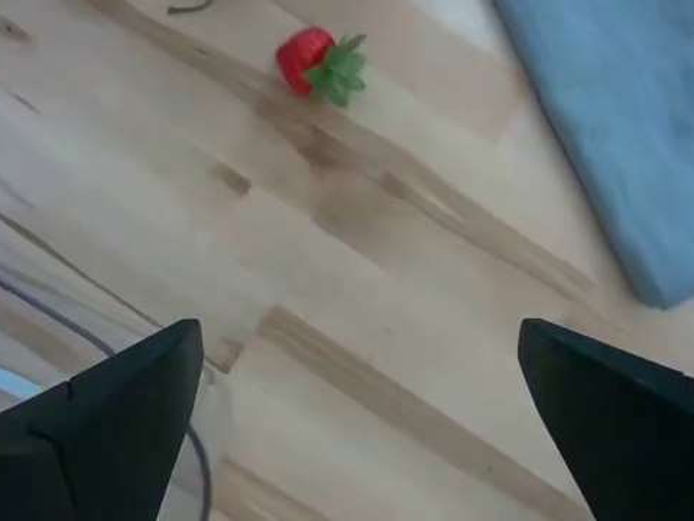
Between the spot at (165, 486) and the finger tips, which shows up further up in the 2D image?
In the 2D image, the finger tips appear further up.
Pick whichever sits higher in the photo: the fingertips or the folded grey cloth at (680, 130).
The folded grey cloth at (680, 130) is higher in the photo.
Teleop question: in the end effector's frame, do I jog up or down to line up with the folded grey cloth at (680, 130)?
It's up.
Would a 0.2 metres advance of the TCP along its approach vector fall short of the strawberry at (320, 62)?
No
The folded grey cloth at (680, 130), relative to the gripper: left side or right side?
I'm going with right.
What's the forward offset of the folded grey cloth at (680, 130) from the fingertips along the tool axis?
Roughly 16.3 centimetres ahead of the tips.
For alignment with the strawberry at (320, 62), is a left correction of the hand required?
Yes
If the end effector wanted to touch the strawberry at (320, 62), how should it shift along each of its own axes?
Move the gripper 1.6 centimetres to the left, 6.4 centimetres up and 14.9 centimetres forward.
